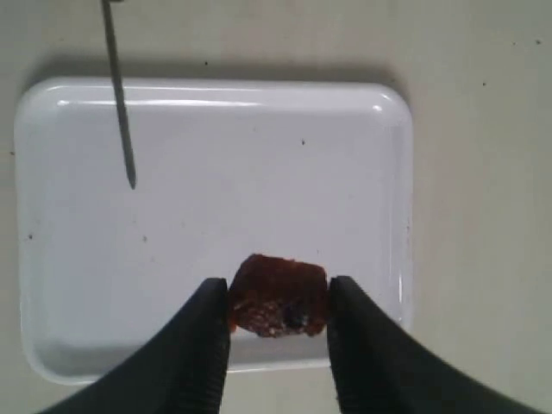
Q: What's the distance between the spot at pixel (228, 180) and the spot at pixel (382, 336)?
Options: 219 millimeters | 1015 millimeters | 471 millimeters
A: 219 millimeters
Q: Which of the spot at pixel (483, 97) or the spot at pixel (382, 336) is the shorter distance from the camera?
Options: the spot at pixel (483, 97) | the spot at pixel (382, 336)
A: the spot at pixel (382, 336)
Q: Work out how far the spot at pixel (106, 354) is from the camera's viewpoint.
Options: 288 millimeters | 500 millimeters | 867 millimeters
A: 288 millimeters
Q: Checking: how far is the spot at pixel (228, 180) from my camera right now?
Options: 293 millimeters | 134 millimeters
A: 293 millimeters
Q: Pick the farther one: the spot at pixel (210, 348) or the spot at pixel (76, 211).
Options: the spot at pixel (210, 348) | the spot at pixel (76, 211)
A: the spot at pixel (76, 211)
